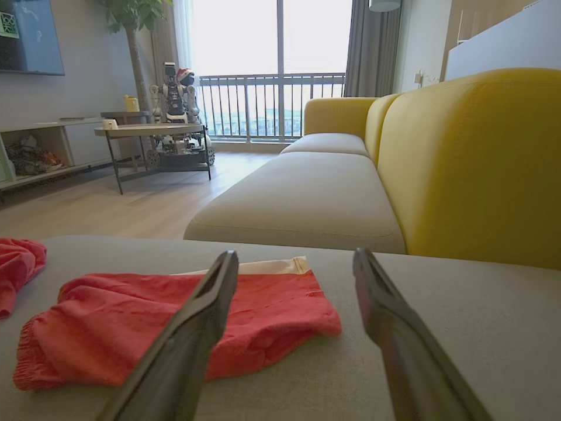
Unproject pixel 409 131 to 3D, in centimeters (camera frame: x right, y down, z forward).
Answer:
(38.8, -23.6, 87.1)

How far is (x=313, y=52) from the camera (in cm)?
379.4

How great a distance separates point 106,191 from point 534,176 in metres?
2.587

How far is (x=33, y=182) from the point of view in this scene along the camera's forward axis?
2.505 meters

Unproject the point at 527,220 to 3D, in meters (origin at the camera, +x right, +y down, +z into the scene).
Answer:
(0.477, 0.019, 0.529)

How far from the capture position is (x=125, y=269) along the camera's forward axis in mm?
431

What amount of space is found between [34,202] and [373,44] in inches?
142.80

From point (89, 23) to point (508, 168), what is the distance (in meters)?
3.807

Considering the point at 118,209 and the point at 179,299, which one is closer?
the point at 179,299

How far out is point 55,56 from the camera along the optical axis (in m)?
2.570

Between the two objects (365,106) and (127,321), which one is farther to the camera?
(365,106)

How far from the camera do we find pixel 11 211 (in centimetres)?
191.3

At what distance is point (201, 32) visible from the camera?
13.268 feet

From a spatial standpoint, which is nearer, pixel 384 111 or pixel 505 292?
pixel 505 292

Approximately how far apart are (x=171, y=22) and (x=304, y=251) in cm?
435.2

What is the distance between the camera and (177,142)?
3.171 metres

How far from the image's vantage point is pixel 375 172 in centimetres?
124.1
